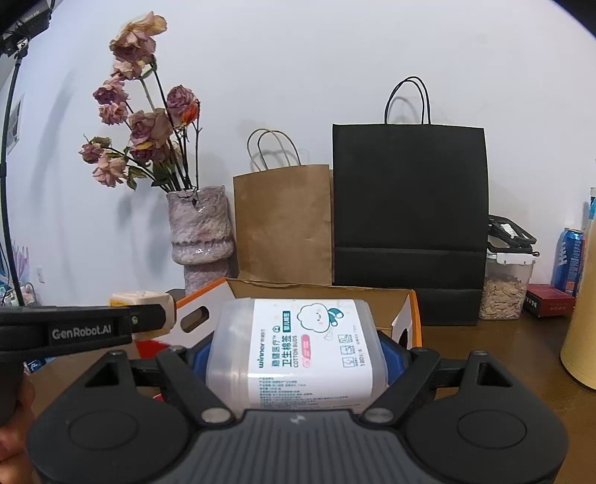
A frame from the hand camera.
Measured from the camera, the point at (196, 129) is 21.3 inches away.
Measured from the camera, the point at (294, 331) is 4.8 inches away.
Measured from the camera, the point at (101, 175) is 16.1 inches away.
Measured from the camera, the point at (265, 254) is 20.9 inches away.
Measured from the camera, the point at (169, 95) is 14.1 inches away.
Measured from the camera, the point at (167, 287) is 28.4 inches away.
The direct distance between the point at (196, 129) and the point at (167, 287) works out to 17.1 inches.
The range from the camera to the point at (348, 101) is 18.4 inches.
